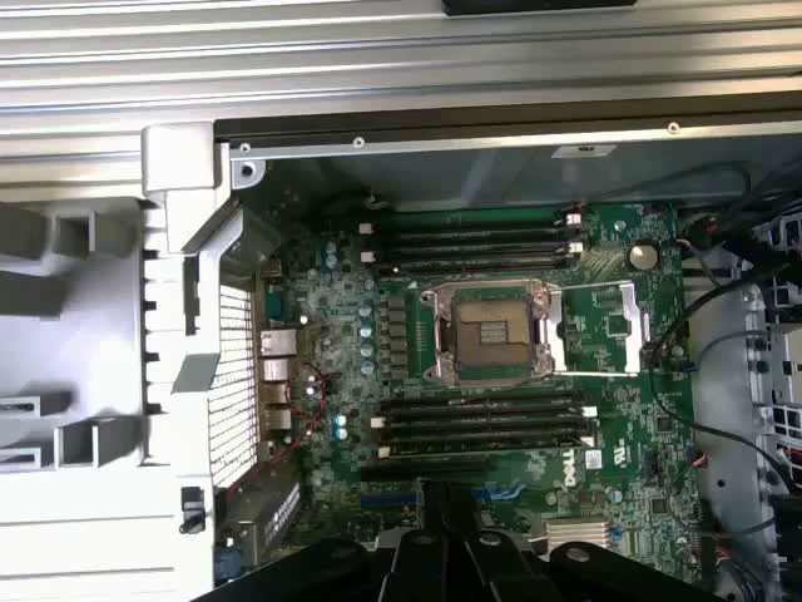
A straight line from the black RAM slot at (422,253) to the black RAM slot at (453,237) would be 2.5 cm long.
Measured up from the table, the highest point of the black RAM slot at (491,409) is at 2.4 cm.
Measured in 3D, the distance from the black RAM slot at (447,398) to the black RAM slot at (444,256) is 10.3 cm.
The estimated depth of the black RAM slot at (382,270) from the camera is 36.2 cm.
